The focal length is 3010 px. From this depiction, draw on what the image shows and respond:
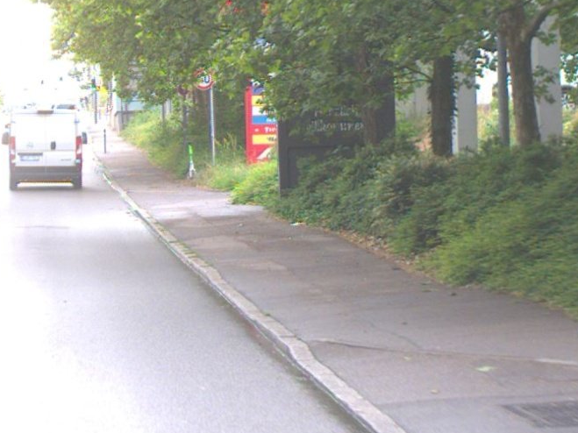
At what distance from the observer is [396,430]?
16465 mm

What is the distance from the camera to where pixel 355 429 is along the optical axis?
659 inches

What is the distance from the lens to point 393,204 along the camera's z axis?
42.0 meters

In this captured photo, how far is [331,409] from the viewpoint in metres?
17.9

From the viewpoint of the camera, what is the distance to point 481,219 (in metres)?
32.3

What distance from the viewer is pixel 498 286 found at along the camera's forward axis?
28.2 metres
